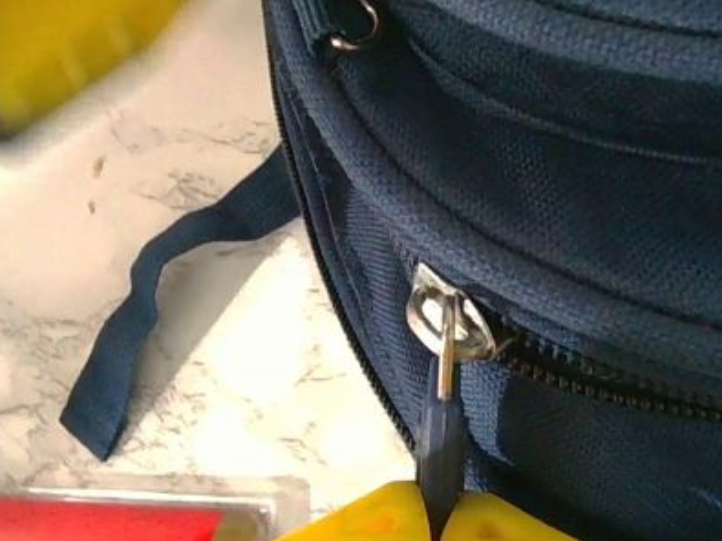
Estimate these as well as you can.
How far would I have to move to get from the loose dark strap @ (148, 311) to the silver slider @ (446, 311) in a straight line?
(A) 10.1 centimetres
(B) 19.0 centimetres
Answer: B
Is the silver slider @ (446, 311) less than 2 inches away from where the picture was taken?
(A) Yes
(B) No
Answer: B
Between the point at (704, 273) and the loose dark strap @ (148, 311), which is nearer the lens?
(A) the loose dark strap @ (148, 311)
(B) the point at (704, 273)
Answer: B
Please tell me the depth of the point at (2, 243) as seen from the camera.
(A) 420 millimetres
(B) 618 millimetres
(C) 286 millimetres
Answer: C
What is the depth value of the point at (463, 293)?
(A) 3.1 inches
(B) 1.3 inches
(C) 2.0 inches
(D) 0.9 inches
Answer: A
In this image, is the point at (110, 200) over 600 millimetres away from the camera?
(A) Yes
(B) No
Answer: B
